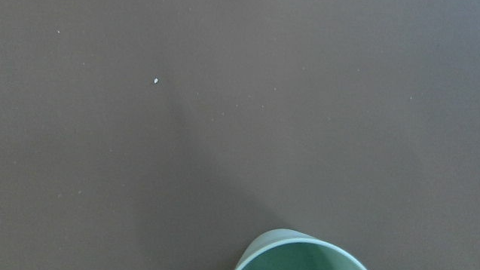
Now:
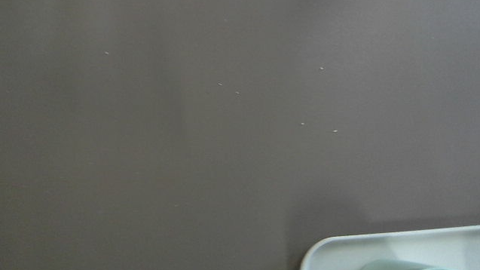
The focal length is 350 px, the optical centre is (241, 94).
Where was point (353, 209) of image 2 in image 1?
out of view
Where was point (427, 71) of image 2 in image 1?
out of view
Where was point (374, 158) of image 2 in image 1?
out of view
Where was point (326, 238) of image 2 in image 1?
out of view
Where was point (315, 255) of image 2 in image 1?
out of view
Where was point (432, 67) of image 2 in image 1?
out of view
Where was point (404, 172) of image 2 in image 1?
out of view
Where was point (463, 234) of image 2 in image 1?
out of view
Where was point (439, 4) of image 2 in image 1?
out of view
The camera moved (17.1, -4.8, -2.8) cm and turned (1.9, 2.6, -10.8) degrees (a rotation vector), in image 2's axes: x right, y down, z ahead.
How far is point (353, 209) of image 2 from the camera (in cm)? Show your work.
Same point in image 1: out of view, so can't triangulate
Depth: about 31.4 cm
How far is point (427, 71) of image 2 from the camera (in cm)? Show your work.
Same point in image 1: out of view, so can't triangulate
Depth: about 35.1 cm
